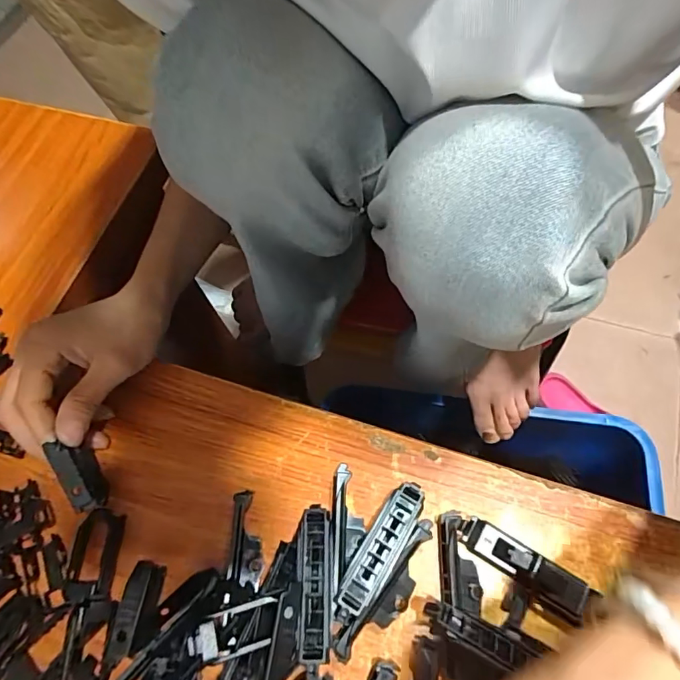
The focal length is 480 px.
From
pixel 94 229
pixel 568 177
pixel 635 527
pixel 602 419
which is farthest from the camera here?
pixel 602 419

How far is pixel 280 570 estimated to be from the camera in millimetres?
260

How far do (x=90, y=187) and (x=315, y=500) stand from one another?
0.322 m

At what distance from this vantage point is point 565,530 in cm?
27.5

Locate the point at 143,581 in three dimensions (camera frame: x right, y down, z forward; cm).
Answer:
(-10.6, 13.0, 26.0)

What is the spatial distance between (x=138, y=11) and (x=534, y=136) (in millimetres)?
248

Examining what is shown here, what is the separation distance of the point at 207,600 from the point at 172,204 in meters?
0.270

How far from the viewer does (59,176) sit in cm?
41.4

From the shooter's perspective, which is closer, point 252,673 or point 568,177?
point 568,177

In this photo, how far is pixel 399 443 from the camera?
11.88 inches

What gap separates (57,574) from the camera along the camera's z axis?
0.929 feet

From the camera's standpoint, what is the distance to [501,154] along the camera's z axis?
0.614 ft

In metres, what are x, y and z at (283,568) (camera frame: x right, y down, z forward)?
(-0.031, 0.125, 0.261)

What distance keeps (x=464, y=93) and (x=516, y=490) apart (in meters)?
0.218

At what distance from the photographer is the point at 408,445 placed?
0.301m

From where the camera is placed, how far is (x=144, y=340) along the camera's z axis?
0.989 ft

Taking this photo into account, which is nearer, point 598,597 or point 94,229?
point 598,597

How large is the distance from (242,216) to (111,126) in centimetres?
26.4

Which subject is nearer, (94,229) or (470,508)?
(470,508)

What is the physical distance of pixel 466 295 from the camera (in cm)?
20.8

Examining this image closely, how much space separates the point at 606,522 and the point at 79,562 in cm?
30.7

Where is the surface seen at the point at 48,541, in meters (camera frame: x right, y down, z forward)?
(-0.174, 0.120, 0.288)

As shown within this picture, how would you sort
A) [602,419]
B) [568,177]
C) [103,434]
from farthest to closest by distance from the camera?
[602,419] > [103,434] > [568,177]
